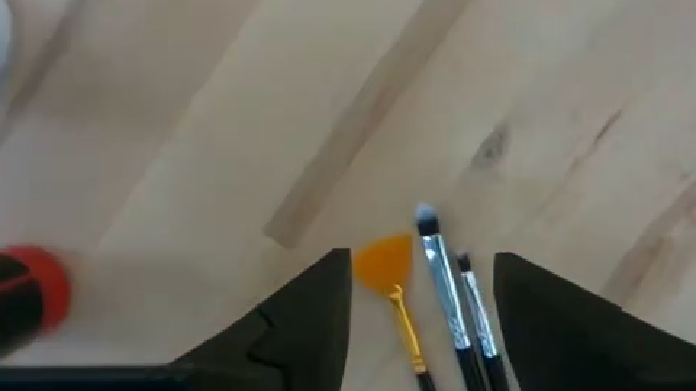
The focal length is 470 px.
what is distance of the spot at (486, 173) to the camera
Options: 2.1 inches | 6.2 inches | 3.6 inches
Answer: 6.2 inches
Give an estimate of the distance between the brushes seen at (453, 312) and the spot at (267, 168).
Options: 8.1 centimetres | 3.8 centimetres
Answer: 8.1 centimetres
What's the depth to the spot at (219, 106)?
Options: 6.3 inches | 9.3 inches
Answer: 6.3 inches
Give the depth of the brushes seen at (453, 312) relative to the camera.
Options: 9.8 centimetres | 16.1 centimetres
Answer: 16.1 centimetres
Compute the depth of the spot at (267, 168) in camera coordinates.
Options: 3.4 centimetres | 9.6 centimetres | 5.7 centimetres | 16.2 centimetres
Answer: 16.2 centimetres
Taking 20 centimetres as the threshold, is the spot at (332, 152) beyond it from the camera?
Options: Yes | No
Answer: No
